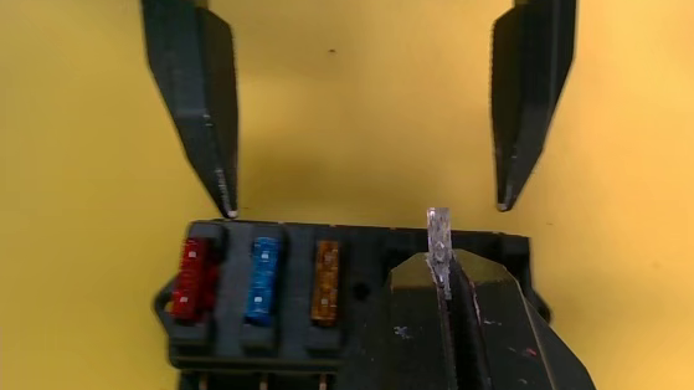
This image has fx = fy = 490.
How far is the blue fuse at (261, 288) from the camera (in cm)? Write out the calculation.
Physical span ≈ 2.3 cm
Opposite edges: (258, 323), (267, 237)
Span in the image = sqrt((267 - 258)^2 + (323 - 237)^2) = 86 px
Depth = focal length * physical span / span in the image = 490 * 2.3 / 86 = 13.1 cm
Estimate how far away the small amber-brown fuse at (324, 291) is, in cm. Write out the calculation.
Physical span ≈ 2.2 cm
Opposite edges: (322, 324), (329, 241)
Span in the image = sqrt((329 - 322)^2 + (324 - 241)^2) = 83 px
Depth = focal length * physical span / span in the image = 490 * 2.2 / 83 = 13.0 cm
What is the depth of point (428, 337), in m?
0.066
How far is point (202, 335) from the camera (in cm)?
12.3
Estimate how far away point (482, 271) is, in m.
0.081
